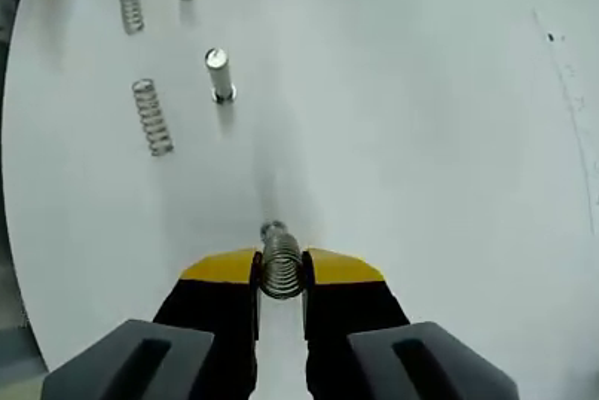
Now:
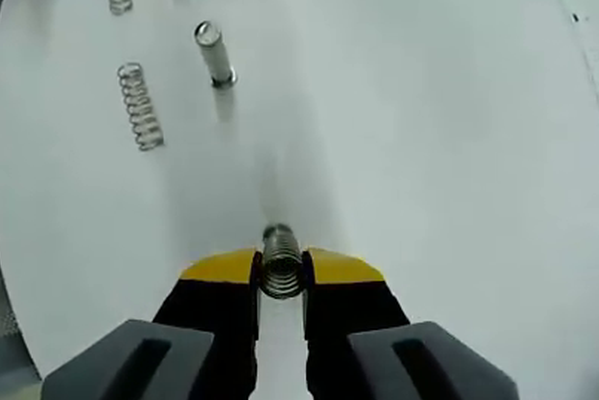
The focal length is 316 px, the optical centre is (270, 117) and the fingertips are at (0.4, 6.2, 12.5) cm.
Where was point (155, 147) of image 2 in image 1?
[165, 153]
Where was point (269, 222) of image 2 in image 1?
[265, 222]
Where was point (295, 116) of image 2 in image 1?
[287, 129]
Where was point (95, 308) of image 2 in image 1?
[100, 304]
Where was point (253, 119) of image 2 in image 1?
[252, 131]
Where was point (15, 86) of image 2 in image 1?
[31, 99]
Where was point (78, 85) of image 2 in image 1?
[93, 97]
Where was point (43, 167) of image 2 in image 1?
[58, 171]
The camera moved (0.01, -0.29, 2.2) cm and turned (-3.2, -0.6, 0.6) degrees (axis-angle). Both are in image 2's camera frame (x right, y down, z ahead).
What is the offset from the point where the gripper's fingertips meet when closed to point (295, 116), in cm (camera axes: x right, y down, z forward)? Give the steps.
Same point in image 1: (287, 129)
Lens distortion: small
Corrected for the turn = (287, 129) rotated by (3.2, 0.6, -0.6) degrees = (290, 111)
Shift in x = 290 - 295 = -5 px, too small to triangulate
Depth by eye ≈ 17.9 cm
Right of the camera = (x - centre x) * depth / focal length = (295 - 270) * 17.9 / 316 = 1.4 cm
Down from the camera = (y - centre y) * depth / focal length = (116 - 117) * 17.9 / 316 = -0.1 cm
Offset = (right, down, depth) - fingertips = (1.4, -0.1, 17.9) - (0.4, 6.2, 12.5) = (1.0, -6.3, 5.4) cm
Between the fingers? no
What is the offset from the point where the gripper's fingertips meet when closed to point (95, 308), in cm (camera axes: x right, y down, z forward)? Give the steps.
Same point in image 1: (100, 304)
Lens distortion: too large to triangulate
Depth by eye ≈ 14.6 cm
Right of the camera ≈ -10.8 cm
Down from the camera ≈ 11.8 cm
Offset = (right, down, depth) - fingertips = (-10.8, 11.8, 14.6) - (0.4, 6.2, 12.5) = (-11.2, 5.6, 2.1) cm
Between the fingers? no
